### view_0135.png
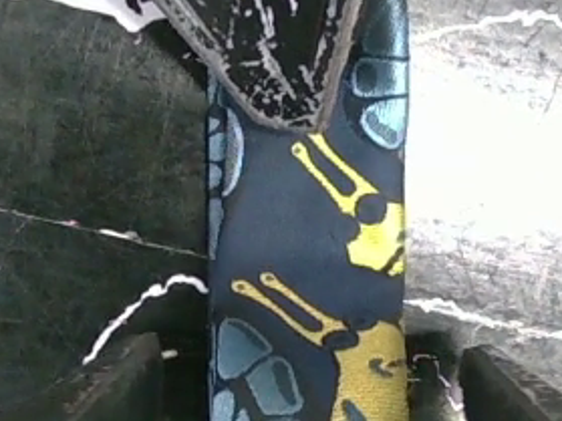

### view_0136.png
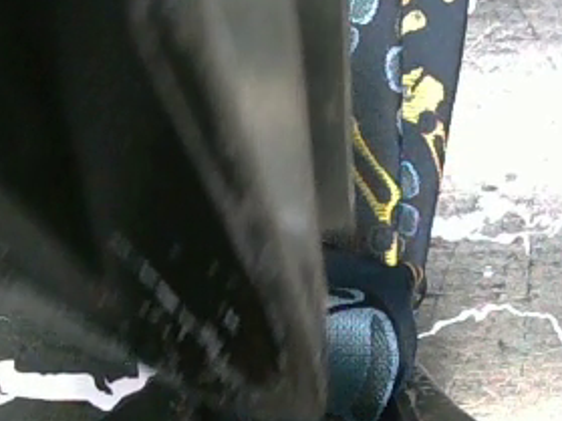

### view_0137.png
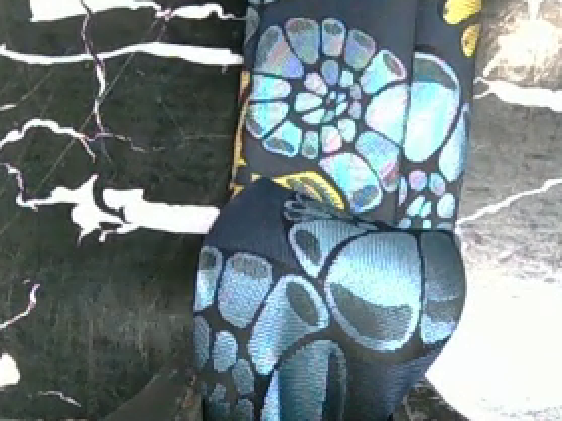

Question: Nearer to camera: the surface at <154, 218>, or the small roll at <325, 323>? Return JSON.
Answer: {"value": "small roll at <325, 323>"}

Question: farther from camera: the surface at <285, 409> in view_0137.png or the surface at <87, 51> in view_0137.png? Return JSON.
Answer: {"value": "surface at <87, 51> in view_0137.png"}

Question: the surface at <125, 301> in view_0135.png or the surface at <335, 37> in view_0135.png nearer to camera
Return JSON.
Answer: {"value": "surface at <335, 37> in view_0135.png"}

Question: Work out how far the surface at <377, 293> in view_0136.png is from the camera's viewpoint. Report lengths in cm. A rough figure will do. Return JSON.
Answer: {"value_cm": 12}

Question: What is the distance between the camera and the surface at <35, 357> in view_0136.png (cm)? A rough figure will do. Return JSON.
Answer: {"value_cm": 16}

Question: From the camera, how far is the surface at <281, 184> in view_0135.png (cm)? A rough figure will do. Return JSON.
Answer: {"value_cm": 14}

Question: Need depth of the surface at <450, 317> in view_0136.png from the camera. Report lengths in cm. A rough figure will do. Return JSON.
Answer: {"value_cm": 15}

